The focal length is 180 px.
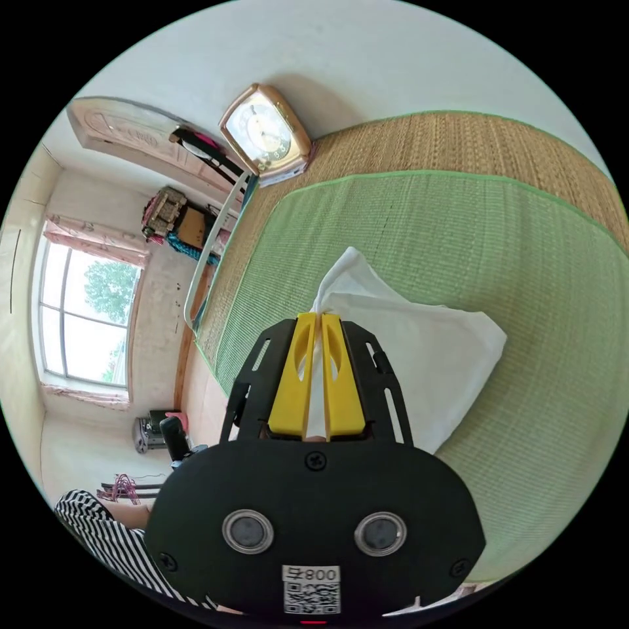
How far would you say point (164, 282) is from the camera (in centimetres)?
220.7

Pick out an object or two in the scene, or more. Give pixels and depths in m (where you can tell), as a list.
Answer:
- curtained window (78, 314)
- wooden-framed clock (268, 134)
- green woven mat (459, 216): 0.232 m

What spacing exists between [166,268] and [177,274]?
0.19 metres

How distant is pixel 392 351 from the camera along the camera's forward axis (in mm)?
270

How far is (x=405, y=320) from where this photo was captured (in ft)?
0.87

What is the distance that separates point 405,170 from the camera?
30.4 cm

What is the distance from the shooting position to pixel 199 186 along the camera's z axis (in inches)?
51.43

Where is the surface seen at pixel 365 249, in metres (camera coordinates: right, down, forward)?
(0.101, -0.142, 0.346)

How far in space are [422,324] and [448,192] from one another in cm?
27.0

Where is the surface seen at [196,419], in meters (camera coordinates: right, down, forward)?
(-1.864, 1.543, 2.206)

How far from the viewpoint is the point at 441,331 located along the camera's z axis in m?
0.23

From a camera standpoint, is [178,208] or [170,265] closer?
[178,208]

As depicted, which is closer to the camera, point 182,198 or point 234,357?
point 234,357

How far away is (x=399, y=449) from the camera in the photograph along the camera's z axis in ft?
0.15

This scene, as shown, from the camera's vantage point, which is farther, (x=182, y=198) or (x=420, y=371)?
(x=182, y=198)

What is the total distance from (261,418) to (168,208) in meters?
2.38

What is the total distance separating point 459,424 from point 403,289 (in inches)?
9.24

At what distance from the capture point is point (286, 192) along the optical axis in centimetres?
58.7
